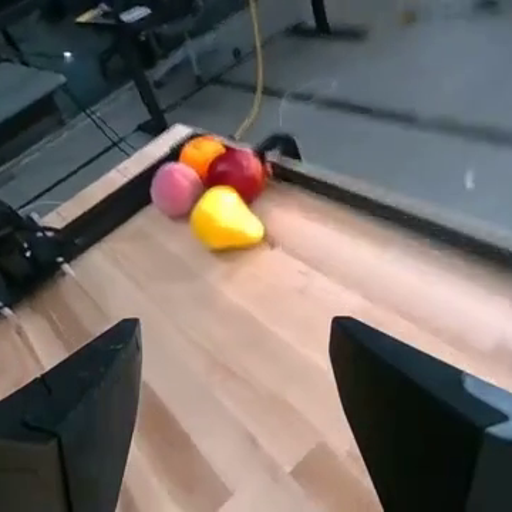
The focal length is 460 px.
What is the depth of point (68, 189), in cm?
291.0
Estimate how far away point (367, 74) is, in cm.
263.8
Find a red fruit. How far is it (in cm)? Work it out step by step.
Location: (236, 168)
Edges: (213, 162), (264, 182)
Apparent size = sqrt((264 - 213)^2 + (182 - 162)^2) = 55 px
Real size ≈ 7.6 cm
Depth = focal length * real size / apparent size = 460 * 7.6 / 55 = 63.6 cm
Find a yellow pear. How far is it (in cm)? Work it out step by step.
Location: (226, 226)
Edges: (202, 196), (244, 247)
Apparent size = sqrt((244 - 202)^2 + (247 - 196)^2) = 66 px
Real size ≈ 8.3 cm
Depth = focal length * real size / apparent size = 460 * 8.3 / 66 = 57.8 cm
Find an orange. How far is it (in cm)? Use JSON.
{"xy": [205, 147], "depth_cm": 71.0}
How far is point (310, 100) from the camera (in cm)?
265.9
